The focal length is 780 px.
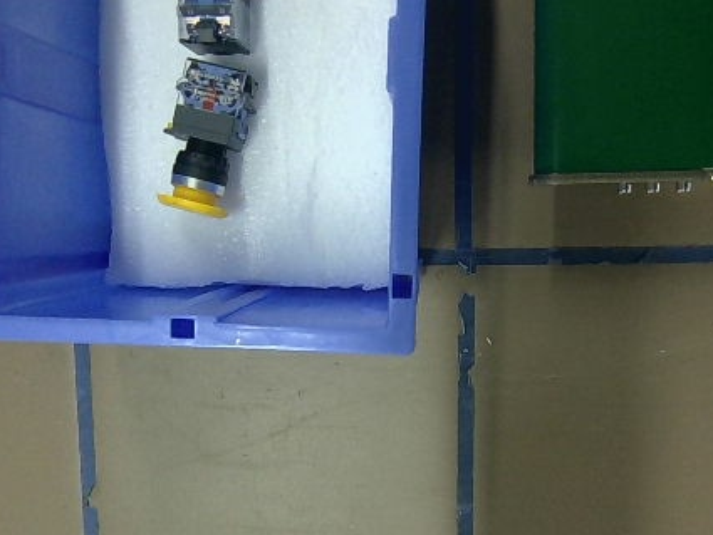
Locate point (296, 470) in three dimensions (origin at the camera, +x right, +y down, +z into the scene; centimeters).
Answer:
(-3.8, 12.7, 48.0)

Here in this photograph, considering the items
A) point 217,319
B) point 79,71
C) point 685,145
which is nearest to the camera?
point 217,319

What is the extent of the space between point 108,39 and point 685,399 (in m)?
0.393

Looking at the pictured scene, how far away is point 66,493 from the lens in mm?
496

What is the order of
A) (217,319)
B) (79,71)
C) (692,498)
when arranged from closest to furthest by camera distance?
(217,319) < (79,71) < (692,498)

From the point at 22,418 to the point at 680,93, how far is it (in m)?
0.428

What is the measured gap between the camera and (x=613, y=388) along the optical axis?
0.459 metres

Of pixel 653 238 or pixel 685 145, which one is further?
pixel 653 238

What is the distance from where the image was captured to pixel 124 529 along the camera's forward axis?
0.493 metres

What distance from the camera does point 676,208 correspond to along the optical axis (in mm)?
450

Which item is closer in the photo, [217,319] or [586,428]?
[217,319]

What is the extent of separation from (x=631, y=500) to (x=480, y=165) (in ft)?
0.728

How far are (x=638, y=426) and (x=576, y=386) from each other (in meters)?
0.044

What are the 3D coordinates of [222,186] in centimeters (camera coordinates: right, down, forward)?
(-7.2, -4.3, 42.3)

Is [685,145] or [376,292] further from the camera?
[376,292]

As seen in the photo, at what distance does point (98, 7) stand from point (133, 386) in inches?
8.81

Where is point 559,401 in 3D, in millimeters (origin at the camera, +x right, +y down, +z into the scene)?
(122, 81, 462)

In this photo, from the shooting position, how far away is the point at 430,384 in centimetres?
46.9

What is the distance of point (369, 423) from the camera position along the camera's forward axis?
47.4 cm

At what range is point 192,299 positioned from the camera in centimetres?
40.7

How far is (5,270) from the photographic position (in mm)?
365

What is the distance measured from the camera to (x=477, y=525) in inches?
18.54
